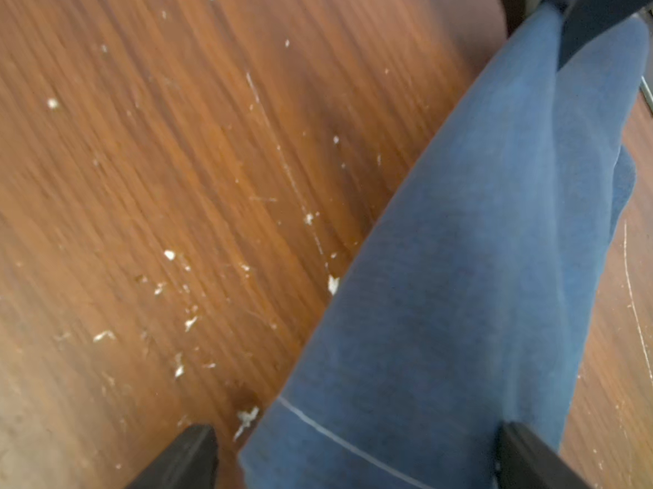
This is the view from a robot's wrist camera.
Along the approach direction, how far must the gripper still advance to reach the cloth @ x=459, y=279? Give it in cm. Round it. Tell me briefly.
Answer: Approximately 2 cm.
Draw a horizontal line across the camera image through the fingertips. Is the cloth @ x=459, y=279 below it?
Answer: No.
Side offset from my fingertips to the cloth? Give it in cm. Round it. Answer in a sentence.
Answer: It comes to 3 cm to the right.
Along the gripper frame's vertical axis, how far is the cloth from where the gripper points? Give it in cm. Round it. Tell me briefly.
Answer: Looks like 3 cm up.
